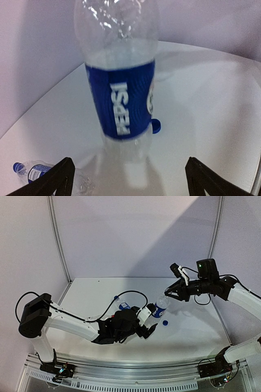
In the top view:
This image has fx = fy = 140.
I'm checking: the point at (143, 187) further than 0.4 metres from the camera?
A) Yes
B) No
B
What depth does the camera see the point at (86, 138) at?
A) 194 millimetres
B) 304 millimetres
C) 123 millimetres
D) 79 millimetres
B
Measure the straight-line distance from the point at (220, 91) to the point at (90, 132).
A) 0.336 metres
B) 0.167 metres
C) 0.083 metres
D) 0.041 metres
A
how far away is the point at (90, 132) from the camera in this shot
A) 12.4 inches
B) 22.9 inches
A
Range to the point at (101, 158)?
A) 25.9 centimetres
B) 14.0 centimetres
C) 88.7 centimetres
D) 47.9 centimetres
A
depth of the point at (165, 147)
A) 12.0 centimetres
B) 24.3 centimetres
B
